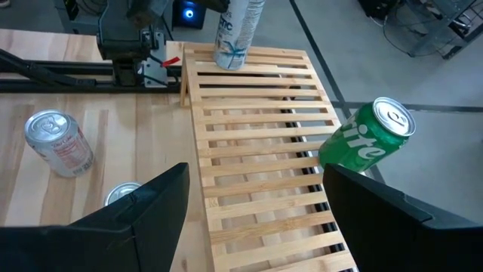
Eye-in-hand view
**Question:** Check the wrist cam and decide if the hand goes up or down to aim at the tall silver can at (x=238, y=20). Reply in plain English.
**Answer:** The gripper, to aim squarely at the tall silver can at (x=238, y=20), must move in the image up.

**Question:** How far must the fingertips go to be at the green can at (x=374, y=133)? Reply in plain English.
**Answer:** The gap between the jaw tips and the green can at (x=374, y=133) is about 21.8 centimetres.

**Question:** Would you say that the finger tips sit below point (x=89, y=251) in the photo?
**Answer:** No.

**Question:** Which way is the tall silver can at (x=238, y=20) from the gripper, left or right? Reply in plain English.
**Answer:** Relative to the gripper, the tall silver can at (x=238, y=20) is on the left.

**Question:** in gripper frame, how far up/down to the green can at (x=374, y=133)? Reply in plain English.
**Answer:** The TCP, moving up or down in the end effector's frame to center on the green can at (x=374, y=133), needs to go 4.0 centimetres down.

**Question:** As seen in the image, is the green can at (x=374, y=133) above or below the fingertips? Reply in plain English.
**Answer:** The green can at (x=374, y=133) appears above the fingertips in the image.

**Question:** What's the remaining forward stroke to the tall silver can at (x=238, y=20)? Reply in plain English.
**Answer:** The forward distance from the fingertips along the tool axis to the tall silver can at (x=238, y=20) is 28.3 centimetres.

